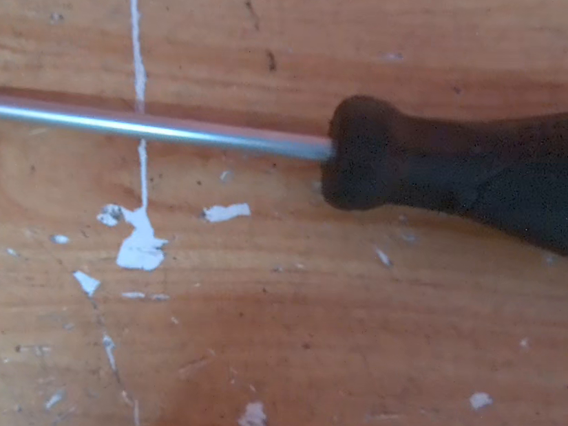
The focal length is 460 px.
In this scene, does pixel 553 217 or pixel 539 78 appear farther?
pixel 539 78

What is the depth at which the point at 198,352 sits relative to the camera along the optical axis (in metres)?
0.098

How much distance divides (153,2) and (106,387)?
3.31 inches

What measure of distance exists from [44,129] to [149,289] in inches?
1.66

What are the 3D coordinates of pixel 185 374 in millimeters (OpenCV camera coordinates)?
(-22, 33, 97)

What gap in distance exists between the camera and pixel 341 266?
0.352 ft

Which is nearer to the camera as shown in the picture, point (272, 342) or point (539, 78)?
point (272, 342)

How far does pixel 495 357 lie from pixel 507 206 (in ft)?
0.112

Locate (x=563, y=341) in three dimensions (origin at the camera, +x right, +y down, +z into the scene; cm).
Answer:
(6.2, 2.8, 11.2)

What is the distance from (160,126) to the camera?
101 mm

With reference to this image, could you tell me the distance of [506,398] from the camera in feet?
0.354

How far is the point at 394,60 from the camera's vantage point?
0.119 m

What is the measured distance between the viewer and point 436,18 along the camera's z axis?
4.82 inches

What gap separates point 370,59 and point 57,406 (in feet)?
0.338

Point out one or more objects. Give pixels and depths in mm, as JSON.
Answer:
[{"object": "black screwdriver", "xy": [537, 186], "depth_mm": 95}]

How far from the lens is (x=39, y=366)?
0.301ft

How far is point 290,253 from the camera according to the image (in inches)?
4.17
